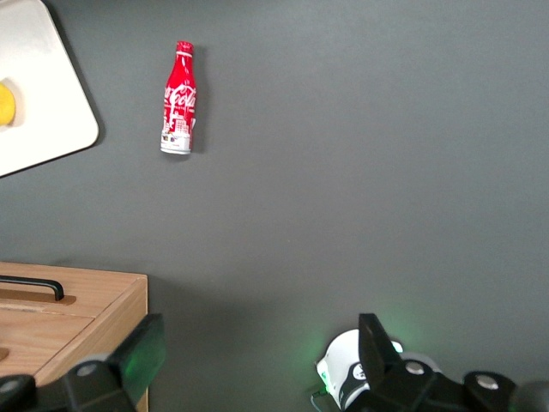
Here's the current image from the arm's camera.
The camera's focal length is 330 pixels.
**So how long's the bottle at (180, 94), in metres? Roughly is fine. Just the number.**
0.18

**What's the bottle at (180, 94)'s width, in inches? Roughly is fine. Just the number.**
2

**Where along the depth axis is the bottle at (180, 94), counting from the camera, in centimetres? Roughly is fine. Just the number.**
56

